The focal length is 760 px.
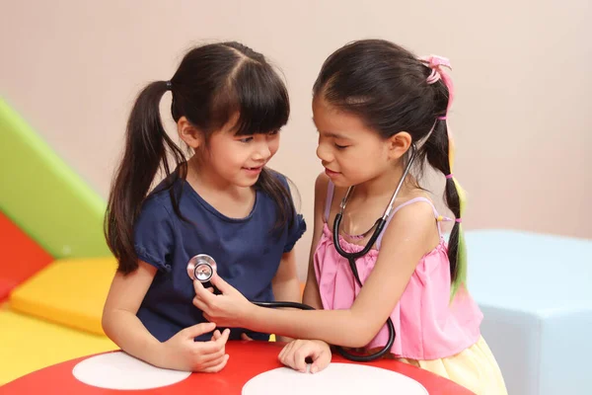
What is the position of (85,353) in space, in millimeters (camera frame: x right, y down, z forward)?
(-523, 385, 1893)

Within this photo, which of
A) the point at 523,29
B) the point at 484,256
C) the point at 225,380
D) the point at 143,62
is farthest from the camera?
the point at 523,29

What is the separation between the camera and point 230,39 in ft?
8.04

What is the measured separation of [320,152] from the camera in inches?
47.1

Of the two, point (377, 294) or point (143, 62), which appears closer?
point (377, 294)

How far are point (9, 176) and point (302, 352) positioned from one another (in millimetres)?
1698

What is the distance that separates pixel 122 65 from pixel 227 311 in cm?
151

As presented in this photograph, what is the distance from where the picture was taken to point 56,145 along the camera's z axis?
2.49 meters

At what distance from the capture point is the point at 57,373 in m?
1.05

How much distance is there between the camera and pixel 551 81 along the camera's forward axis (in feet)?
10.1

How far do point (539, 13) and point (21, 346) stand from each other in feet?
7.34

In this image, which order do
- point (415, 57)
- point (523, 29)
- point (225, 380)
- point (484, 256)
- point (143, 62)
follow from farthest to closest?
point (523, 29) > point (143, 62) > point (484, 256) > point (415, 57) > point (225, 380)

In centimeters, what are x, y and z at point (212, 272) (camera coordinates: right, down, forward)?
(-12, 11, 114)

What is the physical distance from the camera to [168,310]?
48.6 inches

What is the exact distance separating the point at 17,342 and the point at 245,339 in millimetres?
959

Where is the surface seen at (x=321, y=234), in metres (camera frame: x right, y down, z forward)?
(0.04, 0.07, 1.34)

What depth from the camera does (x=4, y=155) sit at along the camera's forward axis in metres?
2.46

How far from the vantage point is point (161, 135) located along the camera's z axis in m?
1.22

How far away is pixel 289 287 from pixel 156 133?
38 cm

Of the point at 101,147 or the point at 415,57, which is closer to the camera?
the point at 415,57

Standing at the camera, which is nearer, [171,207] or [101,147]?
[171,207]

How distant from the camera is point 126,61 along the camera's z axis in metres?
2.44

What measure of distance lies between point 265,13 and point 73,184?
0.84m
